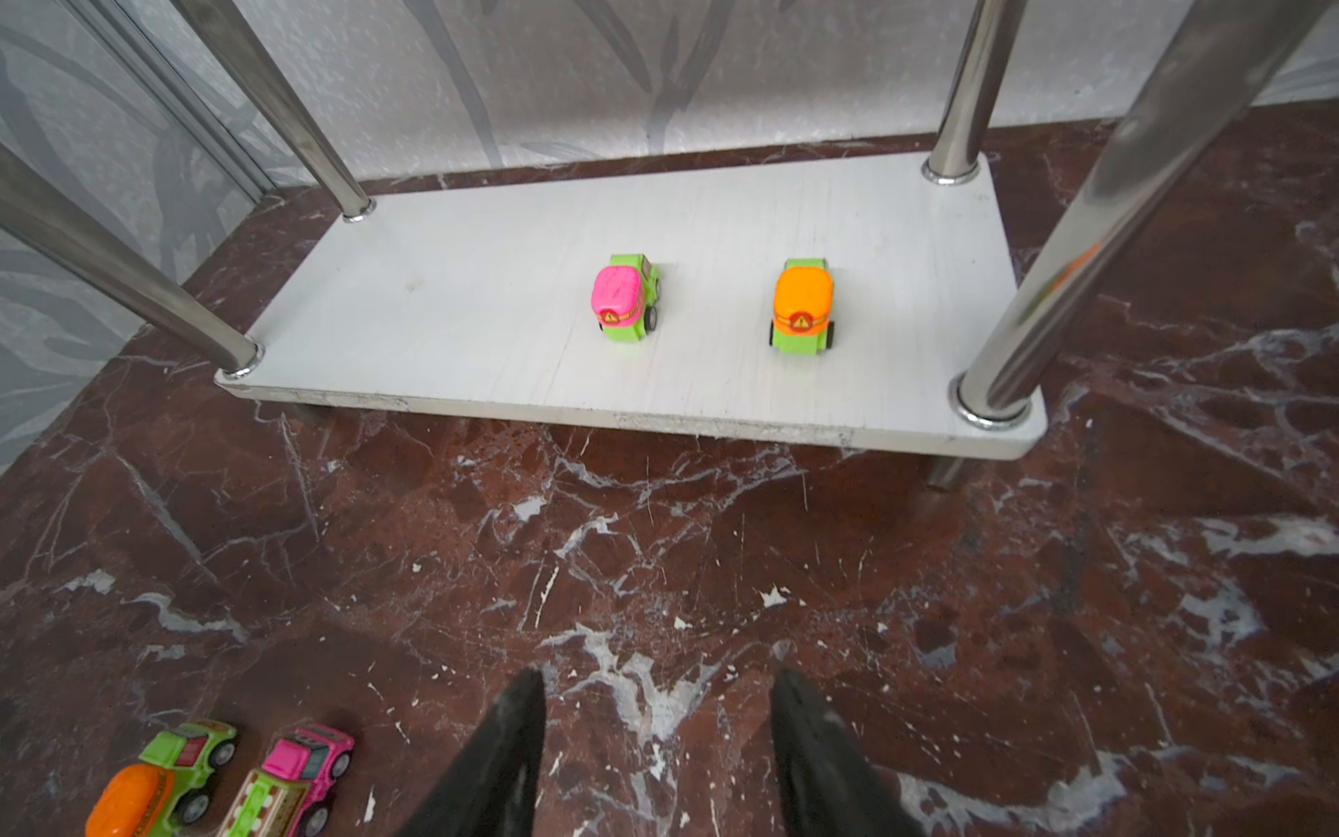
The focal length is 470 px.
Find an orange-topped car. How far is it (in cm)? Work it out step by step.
Position in the image: (803, 305)
Edge pixels: (773, 304), (832, 308)
Size in pixels = sqrt((832 - 773)**2 + (308 - 304)**2) = 59 px
Real size ~ 2.6 cm
Depth = focal length * real size / size in pixels = 470 * 2.6 / 59 = 20.7 cm
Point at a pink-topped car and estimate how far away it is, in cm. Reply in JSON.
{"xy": [625, 297], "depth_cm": 24.2}
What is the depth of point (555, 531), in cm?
29.2
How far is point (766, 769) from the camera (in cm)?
21.0
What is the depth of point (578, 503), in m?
0.30
